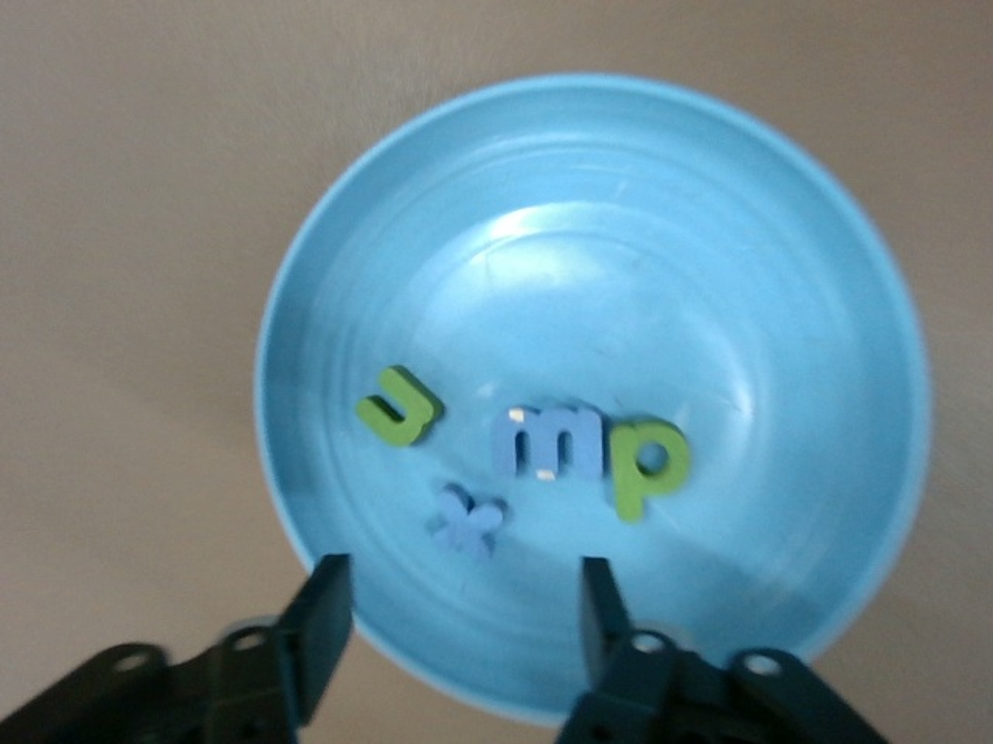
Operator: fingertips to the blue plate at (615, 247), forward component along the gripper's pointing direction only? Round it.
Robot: approximately 3 cm
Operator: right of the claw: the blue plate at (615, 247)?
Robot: yes
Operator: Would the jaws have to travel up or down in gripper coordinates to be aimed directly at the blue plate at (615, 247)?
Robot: up
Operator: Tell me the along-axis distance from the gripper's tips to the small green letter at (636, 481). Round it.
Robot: approximately 3 cm
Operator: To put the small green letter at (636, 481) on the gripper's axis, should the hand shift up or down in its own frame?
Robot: up
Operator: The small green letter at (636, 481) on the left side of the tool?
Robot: no
